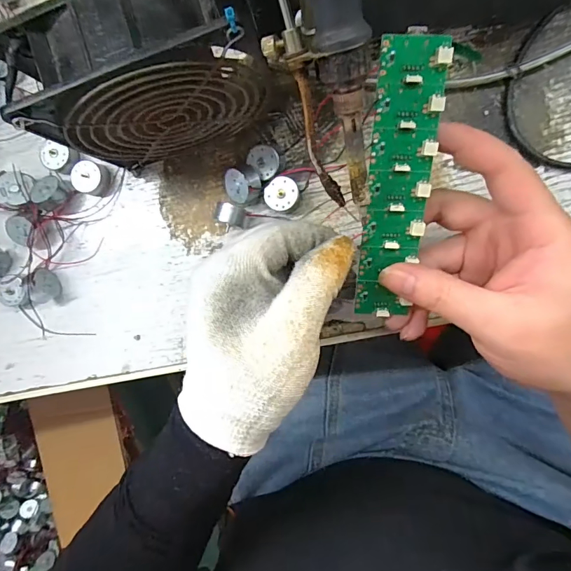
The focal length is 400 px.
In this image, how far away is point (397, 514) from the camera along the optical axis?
34.1 centimetres

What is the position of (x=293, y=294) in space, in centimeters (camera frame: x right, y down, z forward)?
(0.3, 0.4, 18.9)

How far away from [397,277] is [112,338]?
0.213 meters

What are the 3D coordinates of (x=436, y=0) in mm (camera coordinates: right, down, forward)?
(97, -185, 254)

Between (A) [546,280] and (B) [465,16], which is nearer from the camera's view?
(A) [546,280]

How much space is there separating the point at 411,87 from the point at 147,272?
0.211 metres

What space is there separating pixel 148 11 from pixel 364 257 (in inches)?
6.07

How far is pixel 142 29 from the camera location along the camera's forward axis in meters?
0.165

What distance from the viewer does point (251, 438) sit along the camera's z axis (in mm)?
200

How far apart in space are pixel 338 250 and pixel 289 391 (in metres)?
0.072

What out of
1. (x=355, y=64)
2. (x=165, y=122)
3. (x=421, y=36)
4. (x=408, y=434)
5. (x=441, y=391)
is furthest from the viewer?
(x=441, y=391)

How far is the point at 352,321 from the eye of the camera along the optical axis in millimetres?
280

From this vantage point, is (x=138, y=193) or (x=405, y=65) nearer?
(x=405, y=65)

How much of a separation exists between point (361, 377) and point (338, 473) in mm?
96

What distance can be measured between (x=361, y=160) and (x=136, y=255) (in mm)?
187

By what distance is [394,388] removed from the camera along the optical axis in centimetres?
41.1

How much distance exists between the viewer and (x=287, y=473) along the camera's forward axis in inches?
15.32

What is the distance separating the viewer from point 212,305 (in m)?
0.190

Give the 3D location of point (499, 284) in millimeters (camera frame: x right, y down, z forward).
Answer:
(105, -1, 203)

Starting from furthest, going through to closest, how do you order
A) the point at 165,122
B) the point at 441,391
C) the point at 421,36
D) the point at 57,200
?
the point at 441,391, the point at 57,200, the point at 165,122, the point at 421,36

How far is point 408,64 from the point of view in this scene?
182 mm

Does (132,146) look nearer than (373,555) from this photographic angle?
Yes

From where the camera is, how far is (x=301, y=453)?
14.95 inches
